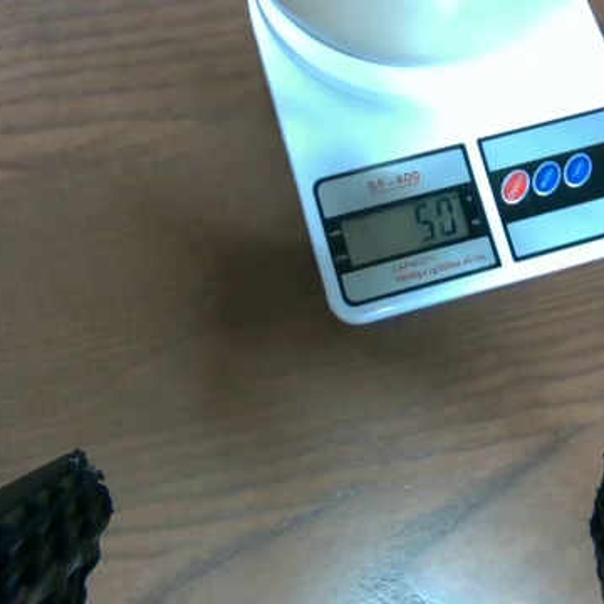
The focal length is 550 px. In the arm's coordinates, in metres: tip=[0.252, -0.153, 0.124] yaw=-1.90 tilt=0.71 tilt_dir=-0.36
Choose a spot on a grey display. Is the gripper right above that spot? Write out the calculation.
Grey display: pixel (423, 223)
Spot straight below the gripper: (343, 466)
Error right in the picture ~ 0.031 m
Error up in the picture ~ 0.098 m
Picture right, in the arm's axes = (cos(yaw), sin(yaw)) = (cos(-1.90), sin(-1.90)) = (-0.323, -0.946)
Picture up, in the arm's axes = (-sin(yaw), cos(yaw)) = (0.946, -0.323)
Move = error right * picture right + error up * picture up = 0.031 * (-0.323, -0.946) + 0.098 * (0.946, -0.323) = (0.083, -0.061) m
New position = tip + move = (0.252, -0.153) + (0.083, -0.061) = (0.335, -0.214) m
Length of the move = sqrt(0.083**2 + (-0.061)**2) = 0.103 m
Lined up (within 0.02 m)? 0.103 >= 0.02, so no
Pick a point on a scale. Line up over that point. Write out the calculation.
Scale: pixel (475, 175)
Spot straight below the gripper: (343, 466)
Error right in the picture ~ 0.053 m
Error up in the picture ~ 0.120 m
Picture right, in the arm's axes = (cos(yaw), sin(yaw)) = (cos(-1.90), sin(-1.90)) = (-0.323, -0.946)
Picture up, in the arm's axes = (-sin(yaw), cos(yaw)) = (0.946, -0.323)
Move = error right * picture right + error up * picture up = 0.053 * (-0.323, -0.946) + 0.120 * (0.946, -0.323) = (0.096, -0.089) m
New position = tip + move = (0.252, -0.153) + (0.096, -0.089) = (0.348, -0.242) m
Length of the move = sqrt(0.096**2 + (-0.089)**2) = 0.131 m
Lined up before the move (within 0.02 m)? 0.131 >= 0.02, so no
